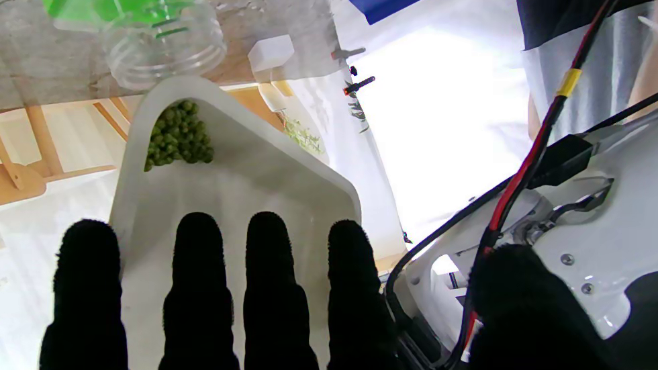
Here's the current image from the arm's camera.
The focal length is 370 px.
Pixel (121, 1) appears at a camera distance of 12.5 cm.
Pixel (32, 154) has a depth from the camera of 43.7 cm.
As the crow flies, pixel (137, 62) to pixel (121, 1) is 2.1 cm.
